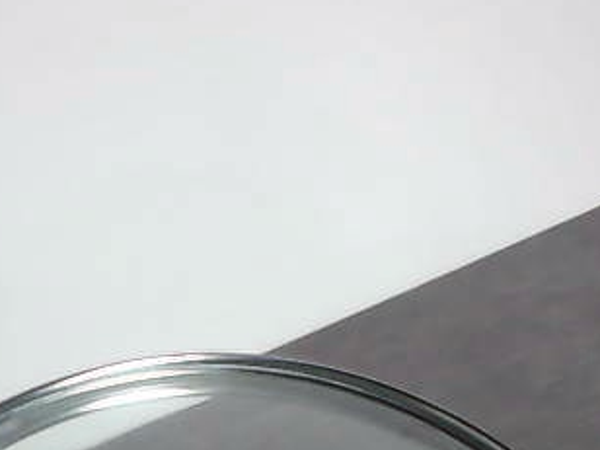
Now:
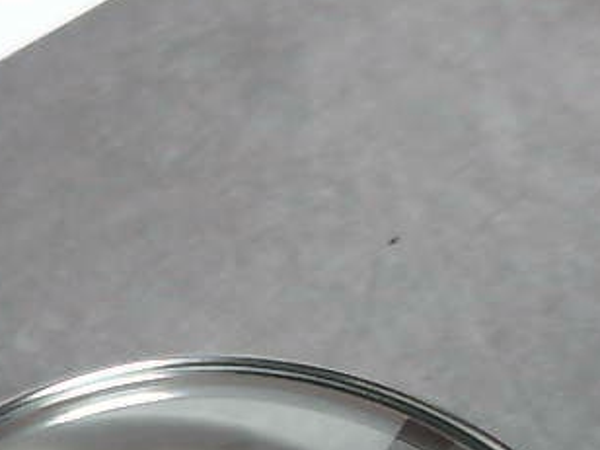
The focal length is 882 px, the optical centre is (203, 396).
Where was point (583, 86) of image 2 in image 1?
out of view
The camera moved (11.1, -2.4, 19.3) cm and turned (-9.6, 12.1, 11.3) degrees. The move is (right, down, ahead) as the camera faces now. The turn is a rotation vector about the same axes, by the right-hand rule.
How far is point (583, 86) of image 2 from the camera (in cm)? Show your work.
Same point in image 1: out of view, so can't triangulate
Depth by eye ≈ 52.1 cm
